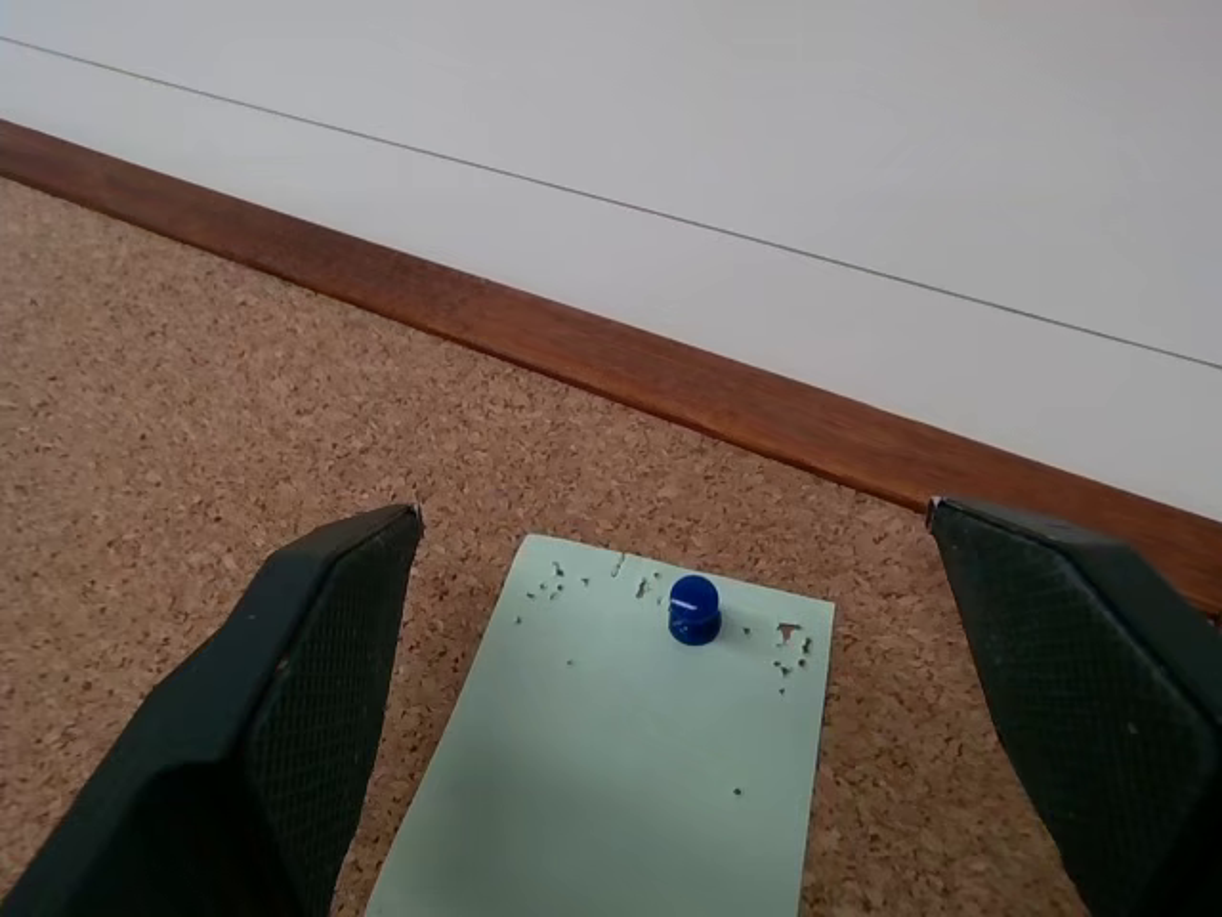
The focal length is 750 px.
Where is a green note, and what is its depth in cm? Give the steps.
Position in the image: (631, 755)
Opposite edges: (447, 725), (816, 772)
Apparent span = sqrt((816 - 447)**2 + (772 - 725)**2) = 372 px
True span ~ 5.2 cm
Distance from the camera = focal length * true span / apparent span = 750 * 5.2 / 372 = 10.5 cm
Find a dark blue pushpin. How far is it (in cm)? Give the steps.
Position in the image: (692, 606)
Opposite edges: (695, 575), (695, 644)
Apparent span = 644 - 575 = 69 px
True span ~ 1.0 cm
Distance from the camera = focal length * true span / apparent span = 750 * 1.0 / 69 = 10.9 cm
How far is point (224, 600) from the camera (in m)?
0.12
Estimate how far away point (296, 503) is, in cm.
13.2
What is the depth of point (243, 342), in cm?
15.7
